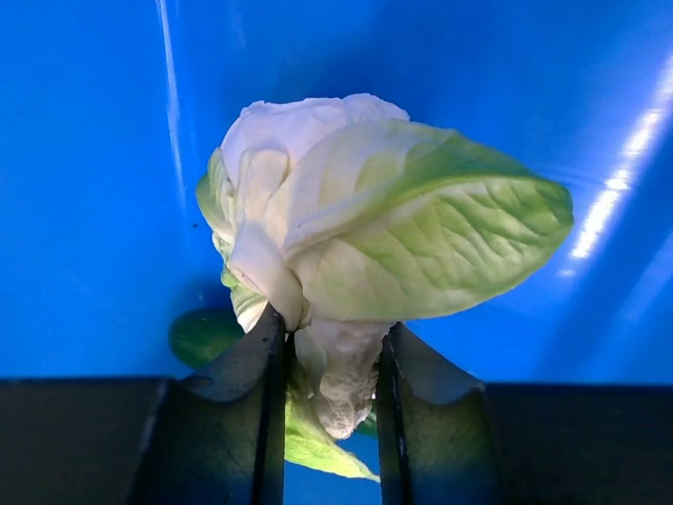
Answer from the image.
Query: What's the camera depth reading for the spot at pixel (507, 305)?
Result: about 213 mm
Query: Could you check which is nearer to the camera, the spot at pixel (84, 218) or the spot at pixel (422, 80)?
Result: the spot at pixel (422, 80)
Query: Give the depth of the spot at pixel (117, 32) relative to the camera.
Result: about 178 mm
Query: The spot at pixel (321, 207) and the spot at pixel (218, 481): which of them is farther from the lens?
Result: the spot at pixel (321, 207)
